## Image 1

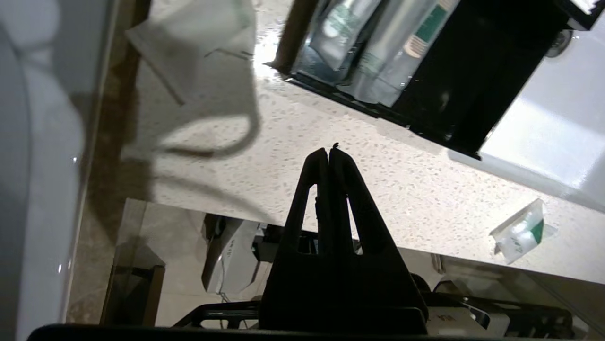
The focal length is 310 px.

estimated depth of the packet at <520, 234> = 41.6 cm
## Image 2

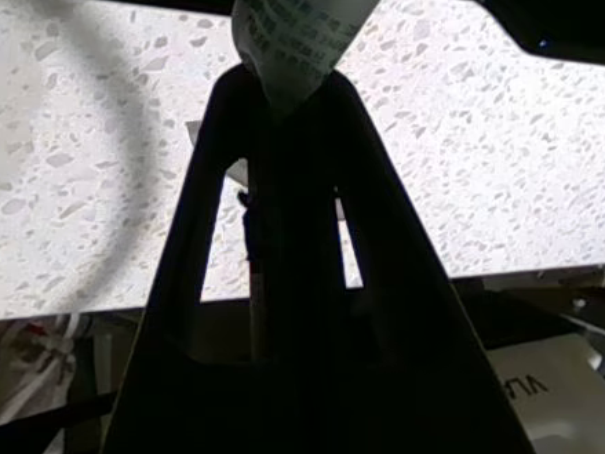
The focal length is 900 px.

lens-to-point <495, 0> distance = 16.7 cm
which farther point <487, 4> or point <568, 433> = Point <568, 433>
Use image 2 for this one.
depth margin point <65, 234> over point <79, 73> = 4.2 cm
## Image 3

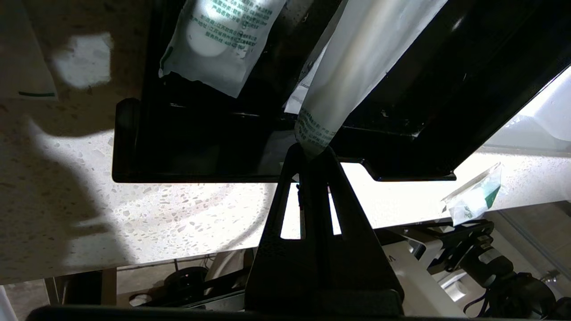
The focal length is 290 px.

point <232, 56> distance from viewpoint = 10.9 cm
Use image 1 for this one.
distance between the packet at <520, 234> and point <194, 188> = 42.3 cm
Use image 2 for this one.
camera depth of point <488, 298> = 58.4 cm
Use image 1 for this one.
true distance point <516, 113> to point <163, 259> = 133.0 cm
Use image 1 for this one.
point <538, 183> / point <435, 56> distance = 30.2 cm
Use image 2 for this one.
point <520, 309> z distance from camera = 58.4 cm
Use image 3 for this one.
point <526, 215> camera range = 84.9 cm
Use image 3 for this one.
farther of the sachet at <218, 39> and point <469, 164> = Point <469, 164>
